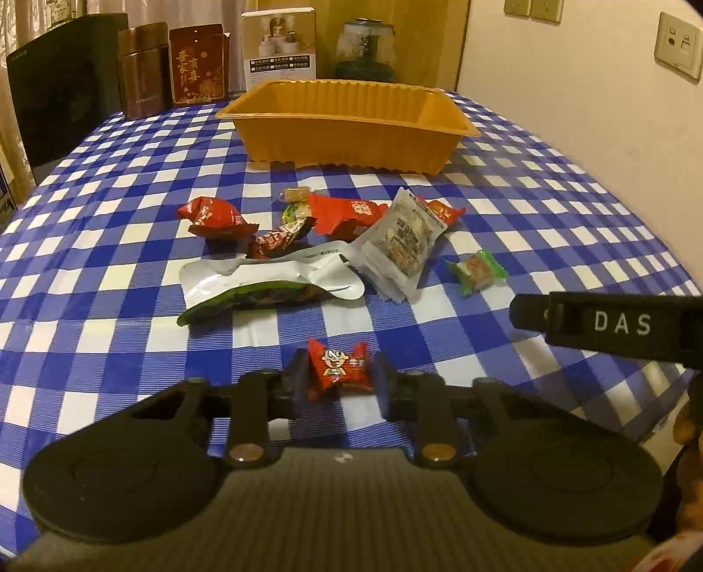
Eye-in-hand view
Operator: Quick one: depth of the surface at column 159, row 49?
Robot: The camera is 438 millimeters from the surface at column 159, row 49.
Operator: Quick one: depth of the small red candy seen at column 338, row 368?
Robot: The camera is 151 millimeters from the small red candy seen at column 338, row 368.
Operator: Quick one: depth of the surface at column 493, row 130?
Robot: The camera is 511 millimeters from the surface at column 493, row 130.
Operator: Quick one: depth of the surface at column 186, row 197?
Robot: The camera is 292 millimeters from the surface at column 186, row 197.
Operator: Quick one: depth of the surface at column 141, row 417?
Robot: The camera is 69 millimeters from the surface at column 141, row 417.
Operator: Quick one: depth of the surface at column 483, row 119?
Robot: The camera is 562 millimeters from the surface at column 483, row 119.
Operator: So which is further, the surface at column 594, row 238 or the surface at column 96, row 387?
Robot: It's the surface at column 594, row 238.
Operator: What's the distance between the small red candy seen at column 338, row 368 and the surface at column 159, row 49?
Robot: approx 658 millimeters
